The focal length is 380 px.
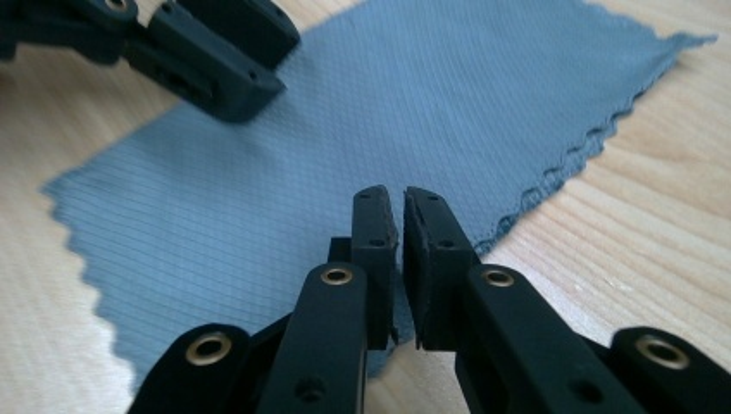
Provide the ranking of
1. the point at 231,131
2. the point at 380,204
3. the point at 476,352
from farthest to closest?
the point at 231,131
the point at 380,204
the point at 476,352

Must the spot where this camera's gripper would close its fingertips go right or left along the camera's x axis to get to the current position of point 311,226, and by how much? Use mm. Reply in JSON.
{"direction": "left", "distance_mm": 25}

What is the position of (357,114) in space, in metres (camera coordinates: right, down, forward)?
(-0.003, -0.036, 0.147)

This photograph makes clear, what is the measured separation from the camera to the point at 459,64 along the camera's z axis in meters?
0.163

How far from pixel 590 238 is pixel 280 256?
0.100 metres

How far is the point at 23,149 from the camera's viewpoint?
5.56 inches

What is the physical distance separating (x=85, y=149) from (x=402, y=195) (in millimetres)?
122

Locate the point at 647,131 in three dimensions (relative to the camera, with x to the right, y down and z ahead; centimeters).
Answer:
(11.2, -3.0, 14.7)

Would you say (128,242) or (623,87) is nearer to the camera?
(128,242)

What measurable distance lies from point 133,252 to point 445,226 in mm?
93

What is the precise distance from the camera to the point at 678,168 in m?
0.138

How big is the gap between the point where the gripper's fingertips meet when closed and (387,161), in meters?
0.033

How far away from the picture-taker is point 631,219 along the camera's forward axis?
0.418 ft

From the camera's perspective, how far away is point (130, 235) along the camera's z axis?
4.60 inches

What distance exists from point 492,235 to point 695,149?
0.312 ft

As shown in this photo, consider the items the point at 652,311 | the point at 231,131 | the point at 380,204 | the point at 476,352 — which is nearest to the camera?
the point at 476,352

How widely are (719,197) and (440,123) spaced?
102 mm

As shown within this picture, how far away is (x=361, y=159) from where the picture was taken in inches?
5.23

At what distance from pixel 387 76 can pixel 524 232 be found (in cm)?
8.4

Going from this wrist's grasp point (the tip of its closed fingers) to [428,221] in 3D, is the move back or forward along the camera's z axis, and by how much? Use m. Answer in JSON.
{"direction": "back", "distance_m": 0.032}

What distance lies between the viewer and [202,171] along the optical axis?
13.5 cm

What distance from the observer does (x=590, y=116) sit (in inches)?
5.90

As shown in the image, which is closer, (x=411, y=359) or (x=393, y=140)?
(x=411, y=359)

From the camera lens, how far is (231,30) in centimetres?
13.4

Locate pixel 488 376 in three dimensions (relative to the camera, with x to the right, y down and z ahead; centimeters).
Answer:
(2.0, 2.8, 6.0)

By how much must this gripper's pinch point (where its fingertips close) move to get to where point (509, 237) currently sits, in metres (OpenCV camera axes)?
(0.039, 0.004, 0.012)

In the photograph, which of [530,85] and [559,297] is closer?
[559,297]
